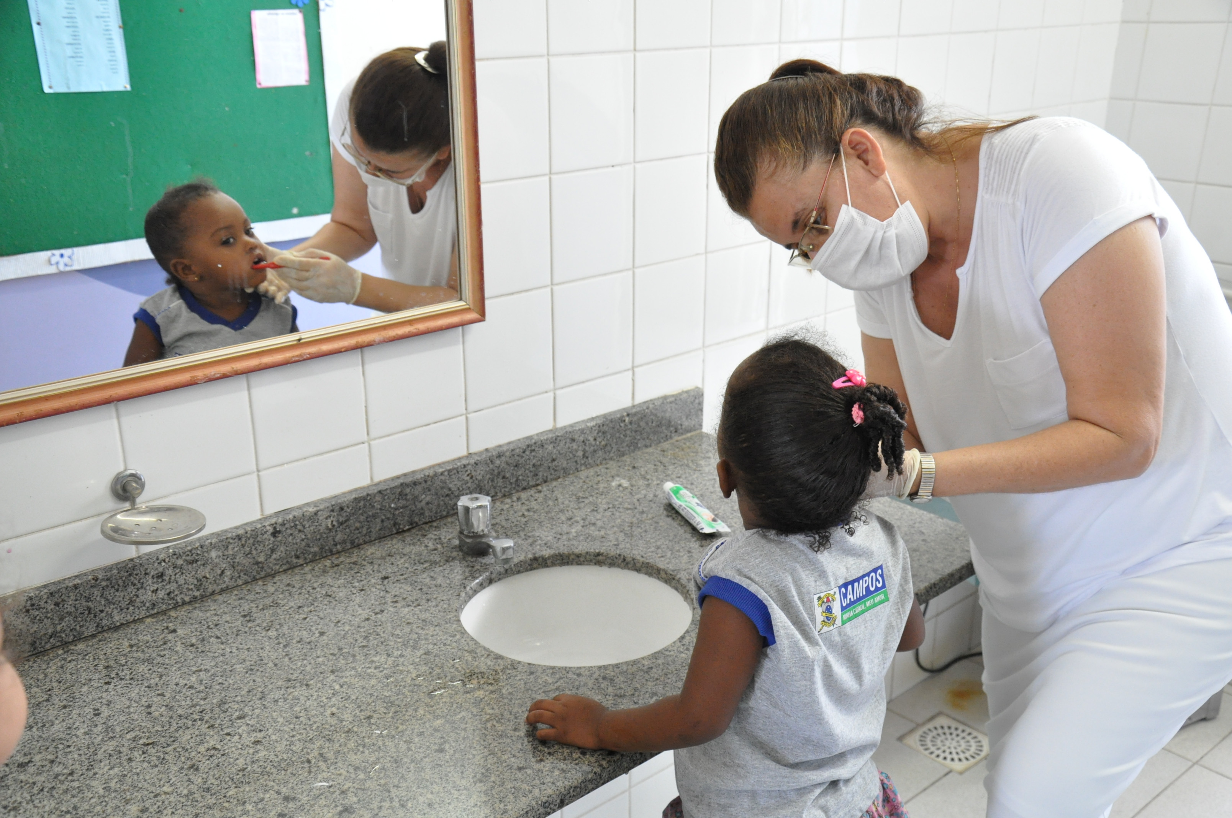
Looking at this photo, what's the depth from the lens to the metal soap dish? about 1.70 meters
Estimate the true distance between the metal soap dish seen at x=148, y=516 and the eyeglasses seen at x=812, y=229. about 0.81 meters
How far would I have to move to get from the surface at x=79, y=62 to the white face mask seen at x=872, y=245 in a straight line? about 0.87 meters
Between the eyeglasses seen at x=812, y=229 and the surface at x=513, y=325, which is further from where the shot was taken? the surface at x=513, y=325
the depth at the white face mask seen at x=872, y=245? about 1.67 meters
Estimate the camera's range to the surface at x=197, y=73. about 1.65 meters
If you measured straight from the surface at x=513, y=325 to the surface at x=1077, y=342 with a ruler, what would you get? about 0.77 meters
